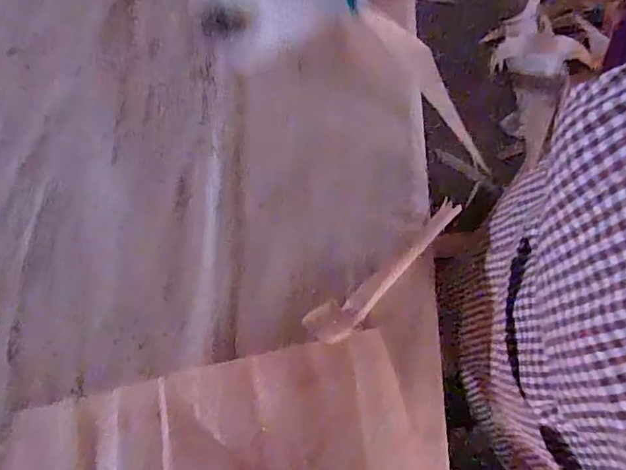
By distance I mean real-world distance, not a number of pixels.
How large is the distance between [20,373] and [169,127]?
29.4 centimetres

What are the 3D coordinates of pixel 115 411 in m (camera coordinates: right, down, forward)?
(-0.175, 0.157, 0.465)

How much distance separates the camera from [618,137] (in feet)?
0.761

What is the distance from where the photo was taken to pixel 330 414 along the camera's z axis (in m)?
0.475

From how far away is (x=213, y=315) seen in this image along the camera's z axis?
506 millimetres

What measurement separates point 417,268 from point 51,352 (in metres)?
0.368

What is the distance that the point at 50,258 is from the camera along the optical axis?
1.772 feet

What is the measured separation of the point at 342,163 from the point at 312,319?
18.8 centimetres

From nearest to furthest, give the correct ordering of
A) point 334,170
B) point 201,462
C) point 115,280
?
point 201,462 < point 115,280 < point 334,170

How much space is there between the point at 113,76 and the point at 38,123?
101 millimetres

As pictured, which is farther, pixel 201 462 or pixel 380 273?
pixel 380 273

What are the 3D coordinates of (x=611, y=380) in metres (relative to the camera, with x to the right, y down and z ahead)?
(0.145, 0.071, 0.262)

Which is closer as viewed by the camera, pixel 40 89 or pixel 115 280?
pixel 115 280

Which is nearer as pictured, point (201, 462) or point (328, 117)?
point (201, 462)

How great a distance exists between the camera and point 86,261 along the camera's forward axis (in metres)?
0.537

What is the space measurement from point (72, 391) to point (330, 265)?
0.883 feet

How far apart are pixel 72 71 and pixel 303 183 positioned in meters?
0.313

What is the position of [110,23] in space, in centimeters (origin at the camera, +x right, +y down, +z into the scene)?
(-25.5, -26.6, 66.0)

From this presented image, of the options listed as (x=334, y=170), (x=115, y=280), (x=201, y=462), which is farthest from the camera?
(x=334, y=170)

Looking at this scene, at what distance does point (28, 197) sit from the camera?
56.4cm

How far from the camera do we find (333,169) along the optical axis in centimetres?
59.1

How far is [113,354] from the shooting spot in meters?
0.491

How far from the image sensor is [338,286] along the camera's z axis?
530 mm
